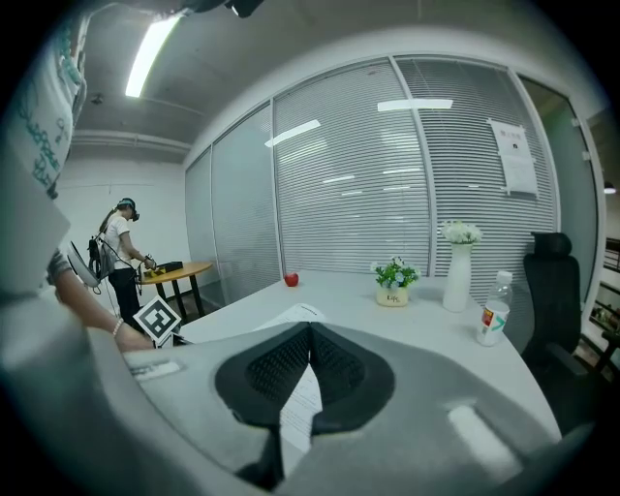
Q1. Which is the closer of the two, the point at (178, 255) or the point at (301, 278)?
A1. the point at (301, 278)

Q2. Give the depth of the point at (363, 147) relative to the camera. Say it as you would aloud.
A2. eighty-two centimetres

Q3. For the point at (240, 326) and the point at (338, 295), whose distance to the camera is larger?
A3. the point at (338, 295)

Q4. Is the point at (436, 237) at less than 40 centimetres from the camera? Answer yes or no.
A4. no

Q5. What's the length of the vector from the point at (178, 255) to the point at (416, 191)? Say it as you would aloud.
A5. three hundred forty-four centimetres

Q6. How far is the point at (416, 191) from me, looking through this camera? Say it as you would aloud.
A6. seventy-three centimetres

